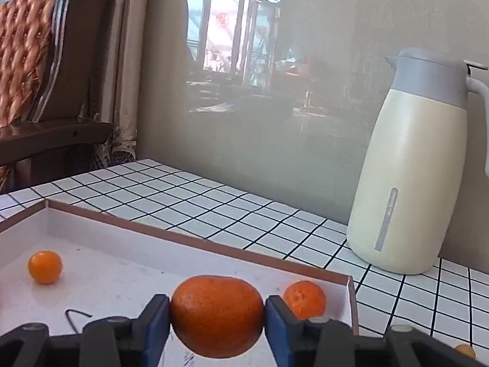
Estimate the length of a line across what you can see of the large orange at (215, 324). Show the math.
Physical size ≈ 3.0 cm
Edges: (214, 358), (218, 276)
Size in pixels = √((218 - 214)² + (358 - 276)²) = 82 px
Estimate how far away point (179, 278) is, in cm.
37.2
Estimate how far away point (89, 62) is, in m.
0.693
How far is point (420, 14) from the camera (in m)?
0.450
